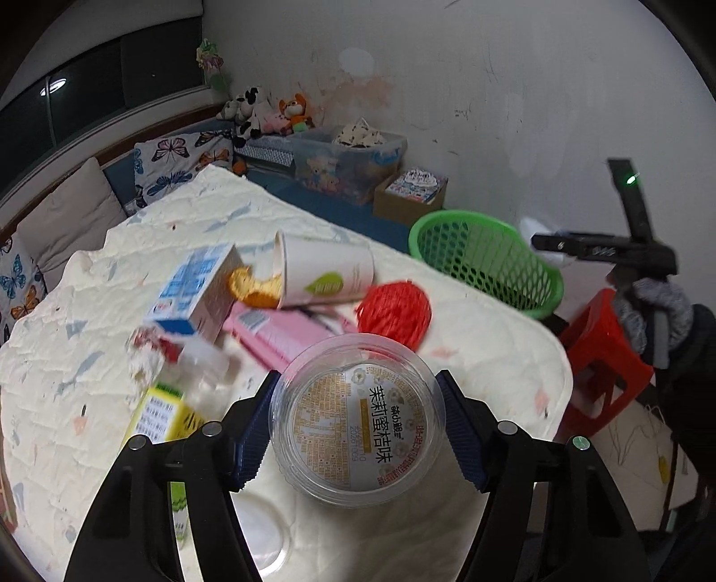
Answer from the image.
**Question:** Less than 1000 mm between the lens and the basket located at x=488, y=264? (yes/no)
**Answer:** yes

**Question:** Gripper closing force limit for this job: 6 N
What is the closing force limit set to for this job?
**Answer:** 6 N

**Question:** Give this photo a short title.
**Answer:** Gripper holding a clear round tub

**Question:** Tell me which of the yellow carton located at x=161, y=412 and the pink packet located at x=287, y=336 sits nearer to the lens.
**Answer:** the yellow carton

**Question:** Can you measure the blue-white carton located at x=197, y=291 to the yellow carton located at x=161, y=412, in mm?
**Answer:** approximately 111 mm

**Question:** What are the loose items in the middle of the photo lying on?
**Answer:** They are lying on a white quilted cover with a scattered pattern.

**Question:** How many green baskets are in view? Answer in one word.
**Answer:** One

